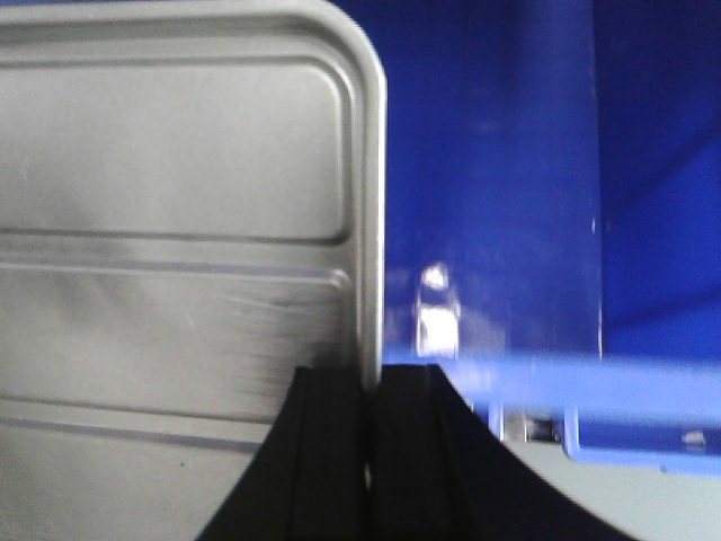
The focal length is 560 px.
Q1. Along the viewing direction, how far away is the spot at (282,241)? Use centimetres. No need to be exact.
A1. 12 centimetres

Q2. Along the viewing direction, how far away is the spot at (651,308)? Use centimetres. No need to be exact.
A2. 32 centimetres

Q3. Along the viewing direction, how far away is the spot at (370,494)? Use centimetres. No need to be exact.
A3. 7 centimetres

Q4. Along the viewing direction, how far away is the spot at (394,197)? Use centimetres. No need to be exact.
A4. 38 centimetres

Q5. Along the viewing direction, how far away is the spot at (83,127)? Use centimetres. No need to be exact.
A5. 12 centimetres

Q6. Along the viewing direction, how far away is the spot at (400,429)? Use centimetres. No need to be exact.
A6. 9 centimetres

